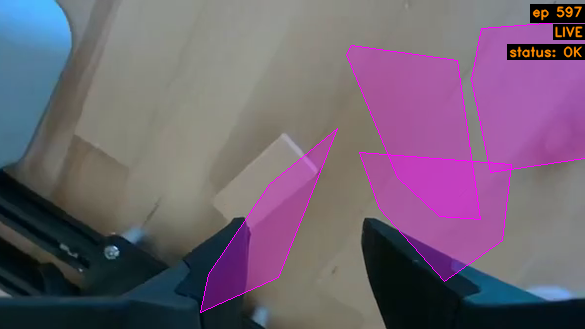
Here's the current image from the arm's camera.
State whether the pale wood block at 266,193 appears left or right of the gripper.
Left.

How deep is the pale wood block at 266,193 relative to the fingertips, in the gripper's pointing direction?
8.6 centimeters.

